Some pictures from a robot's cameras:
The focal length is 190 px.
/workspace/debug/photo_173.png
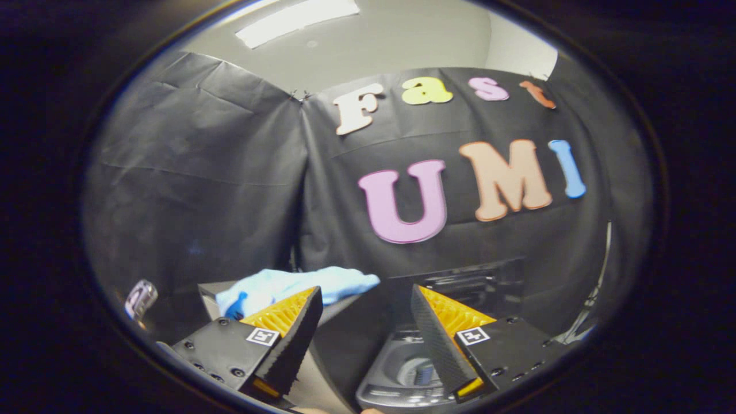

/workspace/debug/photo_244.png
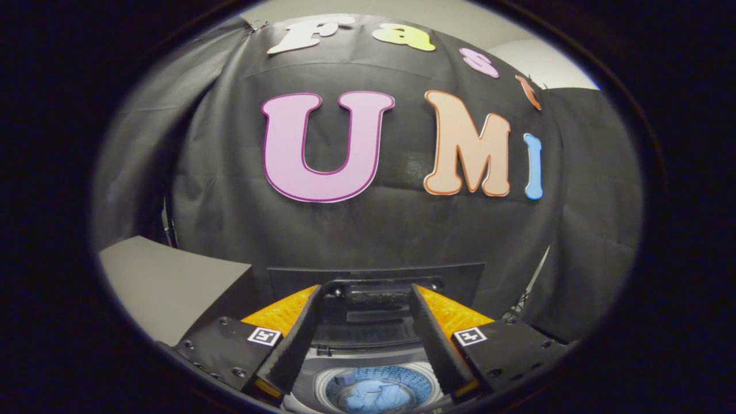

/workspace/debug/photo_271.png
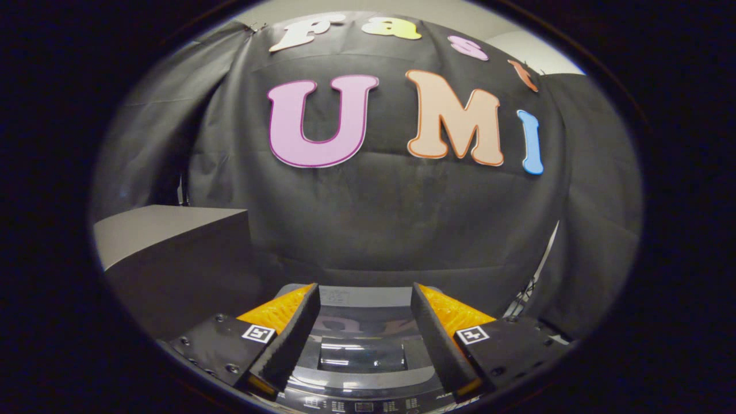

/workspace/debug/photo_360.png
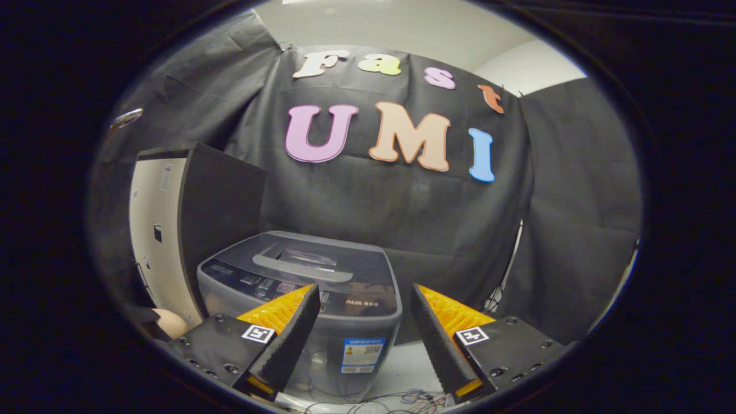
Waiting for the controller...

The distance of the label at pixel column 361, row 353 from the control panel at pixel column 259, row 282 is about 221 mm.
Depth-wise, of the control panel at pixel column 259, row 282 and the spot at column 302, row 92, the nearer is the control panel at pixel column 259, row 282.
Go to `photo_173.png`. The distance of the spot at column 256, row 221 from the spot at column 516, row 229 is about 850 mm.
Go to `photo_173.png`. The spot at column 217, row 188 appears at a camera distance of 410 mm.
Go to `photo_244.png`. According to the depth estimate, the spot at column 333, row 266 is 448 mm from the camera.
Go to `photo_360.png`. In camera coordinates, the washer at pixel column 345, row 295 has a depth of 283 mm.
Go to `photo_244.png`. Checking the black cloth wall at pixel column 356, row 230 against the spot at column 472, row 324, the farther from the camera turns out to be the black cloth wall at pixel column 356, row 230.
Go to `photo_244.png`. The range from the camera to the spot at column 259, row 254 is 428 mm.
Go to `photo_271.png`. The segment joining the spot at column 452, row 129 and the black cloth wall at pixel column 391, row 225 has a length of 333 mm.
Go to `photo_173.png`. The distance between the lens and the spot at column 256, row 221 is 526 mm.
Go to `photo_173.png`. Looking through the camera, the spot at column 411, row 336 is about 400 mm away.
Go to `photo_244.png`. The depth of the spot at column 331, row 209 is 415 mm.
